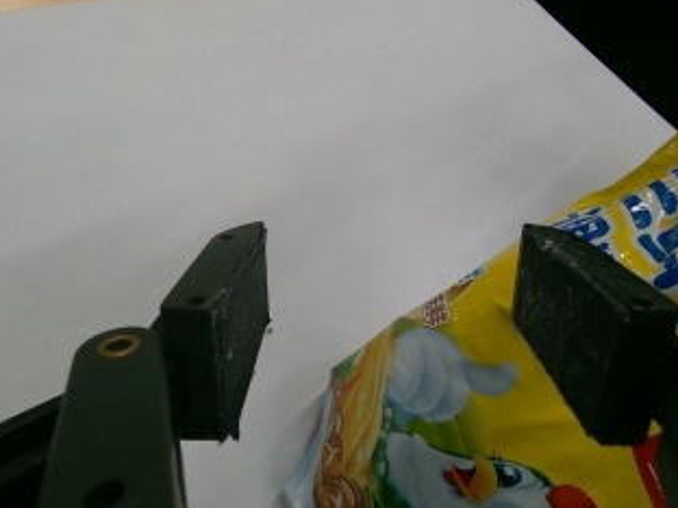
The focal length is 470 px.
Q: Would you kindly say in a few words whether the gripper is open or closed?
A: It is open.
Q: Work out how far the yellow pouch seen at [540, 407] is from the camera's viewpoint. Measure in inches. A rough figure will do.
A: Roughly 4 inches.
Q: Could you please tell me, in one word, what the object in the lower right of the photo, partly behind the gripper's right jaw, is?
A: Packet
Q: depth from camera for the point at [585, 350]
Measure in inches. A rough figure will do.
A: Roughly 3 inches from the viewpoint.
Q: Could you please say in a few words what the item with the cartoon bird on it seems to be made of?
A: Thin, glossy plastic film
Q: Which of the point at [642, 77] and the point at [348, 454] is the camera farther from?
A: Farther: the point at [642, 77]
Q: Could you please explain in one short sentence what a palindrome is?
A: A palindrome is a word or phrase that reads the same forwards and backwards.
